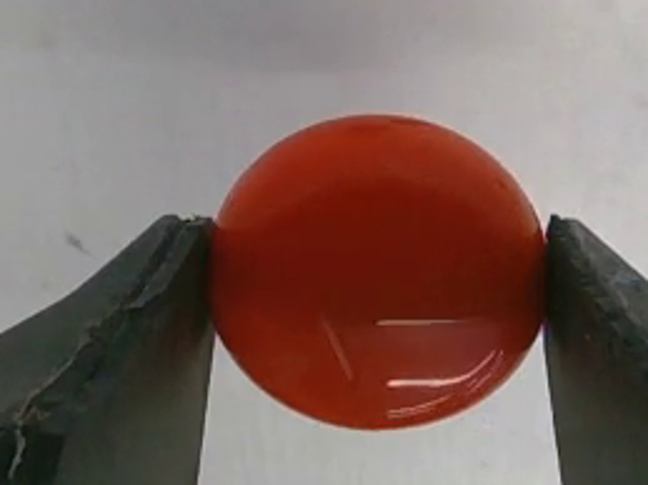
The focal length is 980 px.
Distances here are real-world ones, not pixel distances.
**Question:** Length of the straight line joining the point at (298, 26) and the point at (133, 151)? Roughly is fine. Spell it out.
**Answer:** Two inches

**Question:** i need the depth for the point at (298, 26)
Roughly is fine. Spell it out.
**Answer:** Eight inches

**Question:** Hey, which is nearer the camera, the point at (318, 468) or the point at (426, 383)?
**Answer:** The point at (426, 383)

**Question:** What's the camera depth reading for the point at (6, 281)? Roughly is fine. Spell it out.
**Answer:** Nine inches

